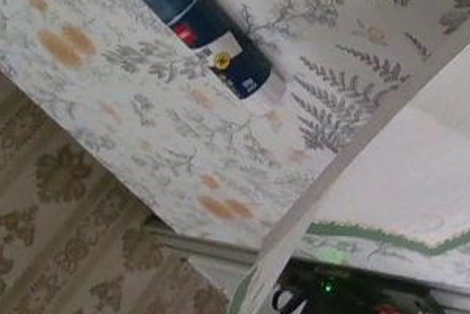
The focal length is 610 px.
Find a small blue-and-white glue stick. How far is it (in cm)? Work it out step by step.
Position in the image: (205, 27)
Endpoints: (187, 46), (224, 10)
Size in pixels = sqrt((224 - 187)^2 + (46 - 10)^2) = 52 px
Actual size ≈ 2.7 cm
Distance from the camera = focal length * actual size / size in pixels = 610 * 2.7 / 52 = 31.7 cm
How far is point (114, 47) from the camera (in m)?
0.426
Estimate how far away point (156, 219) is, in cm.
77.8
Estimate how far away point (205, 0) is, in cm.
31.8
